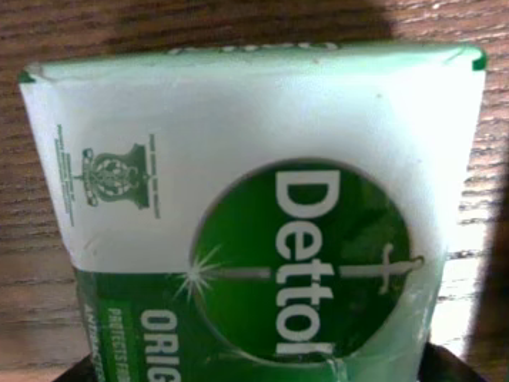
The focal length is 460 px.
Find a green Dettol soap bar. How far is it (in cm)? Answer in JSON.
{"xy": [254, 164], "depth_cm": 5.5}
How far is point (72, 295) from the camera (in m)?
0.095
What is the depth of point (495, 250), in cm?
9.1
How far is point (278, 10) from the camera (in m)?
0.076
